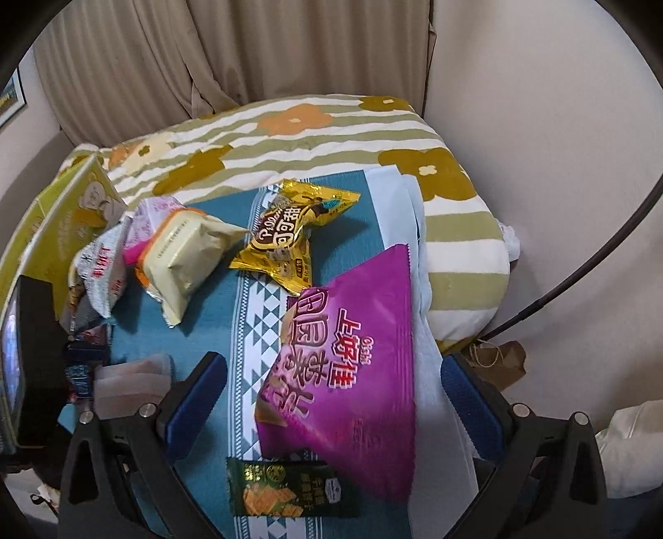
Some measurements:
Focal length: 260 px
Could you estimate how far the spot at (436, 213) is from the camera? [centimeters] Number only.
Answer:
48.5
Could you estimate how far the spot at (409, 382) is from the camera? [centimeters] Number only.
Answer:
10.2
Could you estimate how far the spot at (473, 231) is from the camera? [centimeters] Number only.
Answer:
45.1
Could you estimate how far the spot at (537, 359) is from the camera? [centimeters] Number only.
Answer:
49.0
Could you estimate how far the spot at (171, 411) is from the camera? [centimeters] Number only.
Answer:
6.2
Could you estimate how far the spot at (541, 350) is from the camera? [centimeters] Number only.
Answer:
47.8
